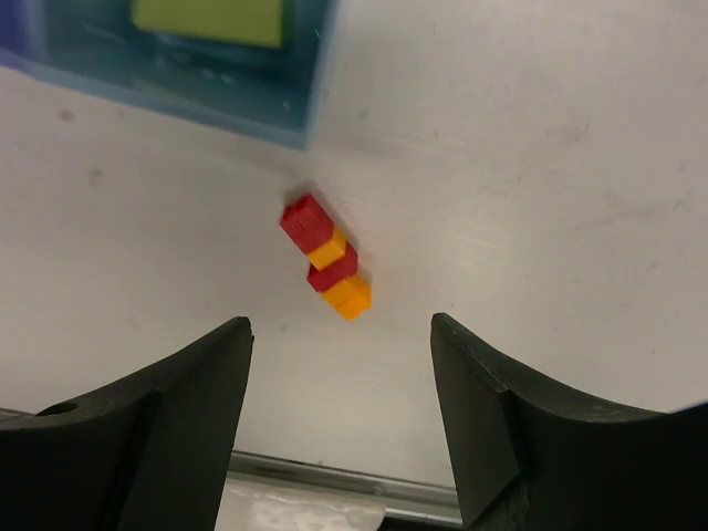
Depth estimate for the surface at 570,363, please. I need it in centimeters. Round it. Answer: 26 centimeters.
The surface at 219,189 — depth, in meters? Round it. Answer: 0.21 meters.
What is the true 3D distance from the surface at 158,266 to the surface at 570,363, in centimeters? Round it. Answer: 24 centimeters.
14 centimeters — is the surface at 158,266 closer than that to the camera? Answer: No.
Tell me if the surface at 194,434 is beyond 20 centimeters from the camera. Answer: No.
